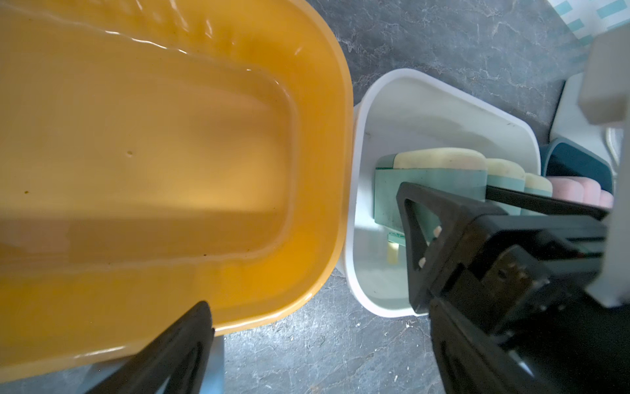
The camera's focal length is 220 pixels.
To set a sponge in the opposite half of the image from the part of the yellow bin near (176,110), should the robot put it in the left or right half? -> right
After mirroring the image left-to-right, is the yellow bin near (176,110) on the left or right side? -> right
